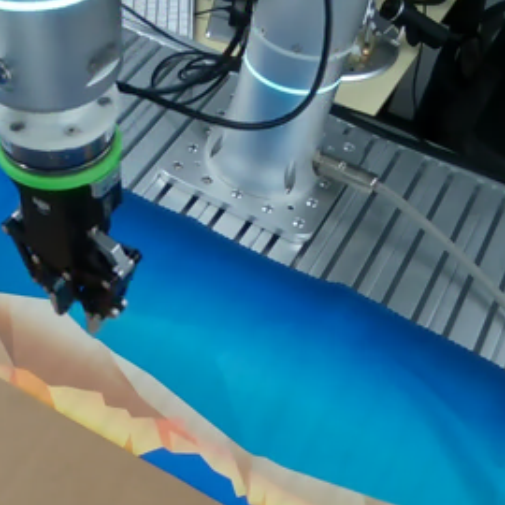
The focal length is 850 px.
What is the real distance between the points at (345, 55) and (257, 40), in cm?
10.4
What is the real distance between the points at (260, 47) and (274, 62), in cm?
2.4
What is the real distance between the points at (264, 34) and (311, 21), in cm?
6.4
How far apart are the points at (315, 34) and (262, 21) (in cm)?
6.8
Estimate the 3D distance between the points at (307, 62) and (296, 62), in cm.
1.3
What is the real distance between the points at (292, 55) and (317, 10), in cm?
6.0
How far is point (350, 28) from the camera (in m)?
0.963
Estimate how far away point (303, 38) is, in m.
0.960
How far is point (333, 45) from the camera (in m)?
0.971
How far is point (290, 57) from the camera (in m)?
0.982
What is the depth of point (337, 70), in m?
1.009
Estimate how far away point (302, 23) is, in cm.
94.8
